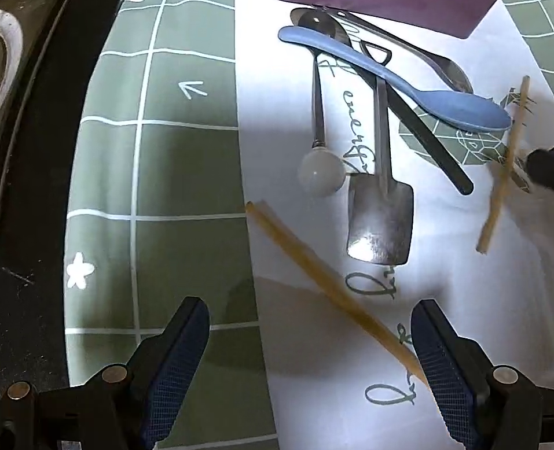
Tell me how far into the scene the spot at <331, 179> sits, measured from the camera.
Its depth is about 17.1 centimetres.

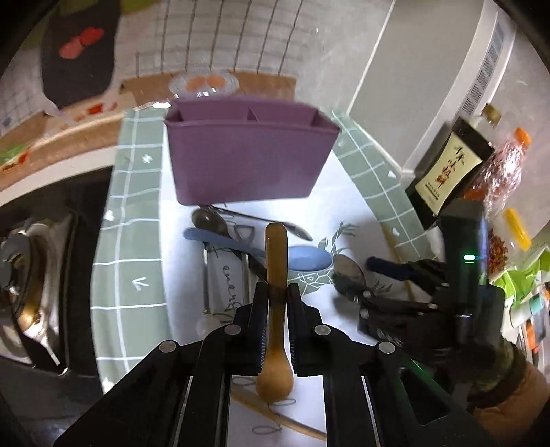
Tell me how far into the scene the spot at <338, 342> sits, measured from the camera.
Its depth is about 6.7 centimetres.

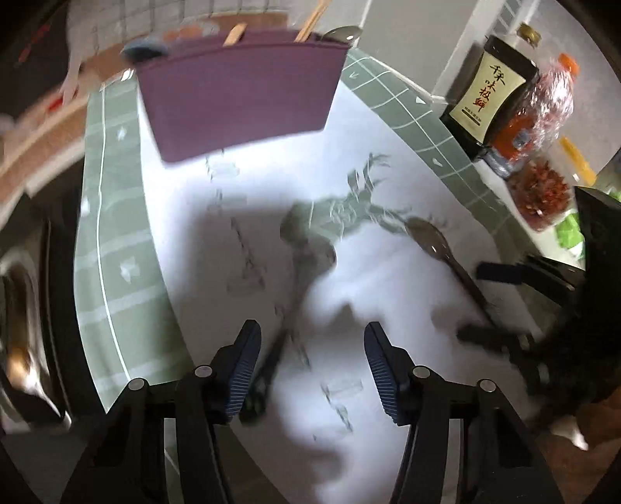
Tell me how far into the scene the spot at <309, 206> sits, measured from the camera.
Its depth is about 19.0 centimetres.

